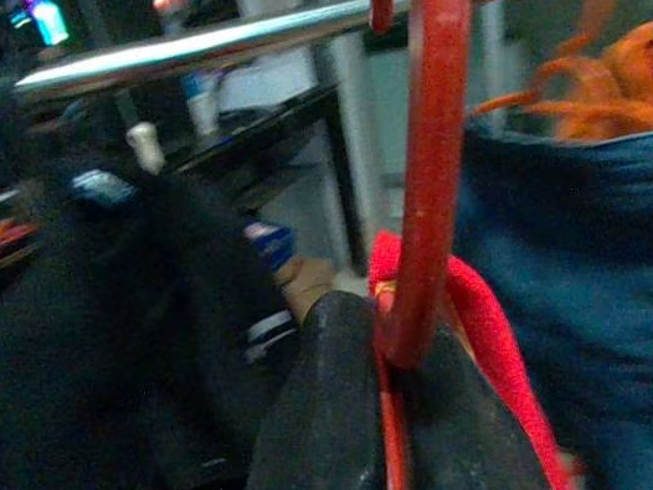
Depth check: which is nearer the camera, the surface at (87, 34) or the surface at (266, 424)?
the surface at (266, 424)
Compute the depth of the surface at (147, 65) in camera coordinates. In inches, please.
about 11.1 inches
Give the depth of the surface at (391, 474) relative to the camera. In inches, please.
about 2.3 inches
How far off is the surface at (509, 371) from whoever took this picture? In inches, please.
about 3.8 inches
